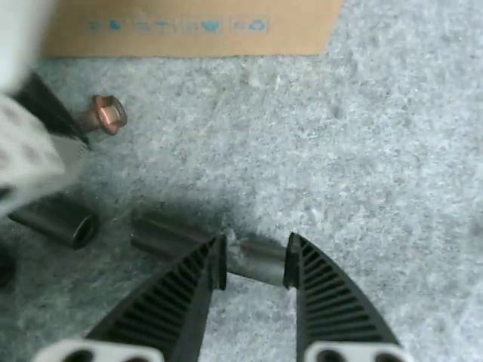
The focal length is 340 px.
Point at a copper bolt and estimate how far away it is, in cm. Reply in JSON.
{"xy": [106, 115], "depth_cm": 16.2}
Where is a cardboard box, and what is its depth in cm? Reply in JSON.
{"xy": [89, 28], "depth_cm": 16.1}
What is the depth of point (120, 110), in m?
0.17
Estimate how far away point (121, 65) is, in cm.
18.5
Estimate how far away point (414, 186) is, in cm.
17.3
